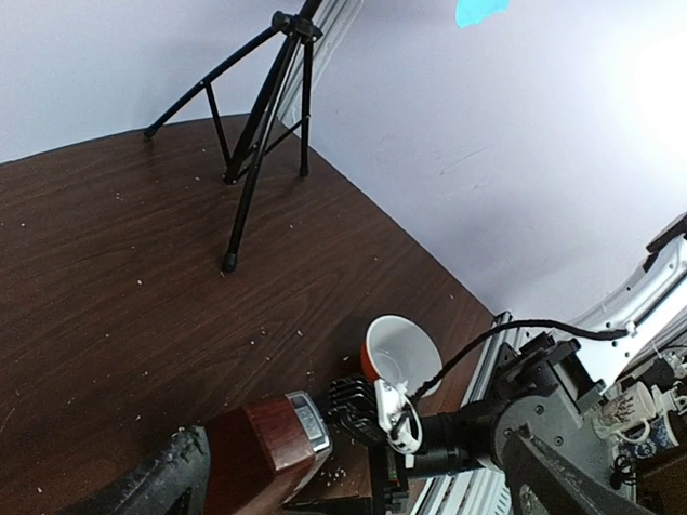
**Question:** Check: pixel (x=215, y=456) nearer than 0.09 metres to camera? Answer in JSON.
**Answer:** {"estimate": false}

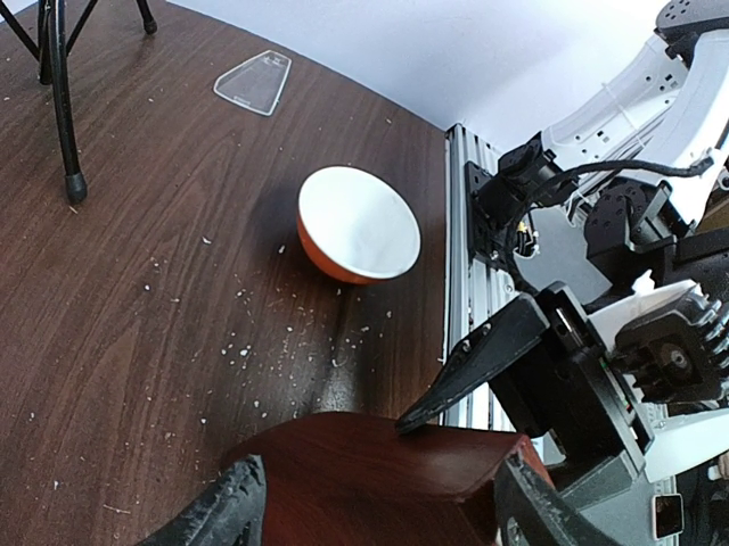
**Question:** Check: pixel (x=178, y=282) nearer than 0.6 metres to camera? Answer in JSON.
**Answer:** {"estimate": true}

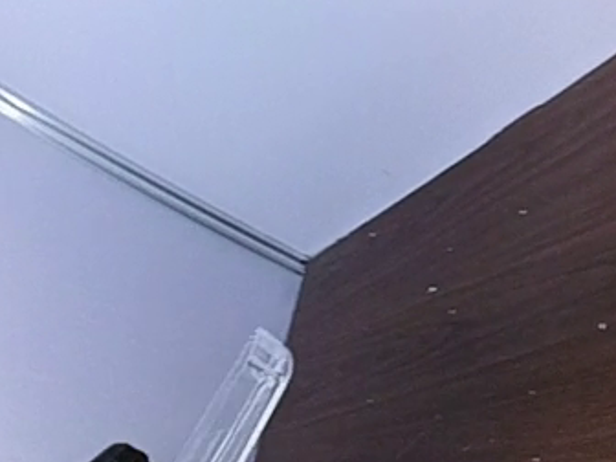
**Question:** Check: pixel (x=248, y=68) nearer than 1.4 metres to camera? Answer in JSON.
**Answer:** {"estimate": true}

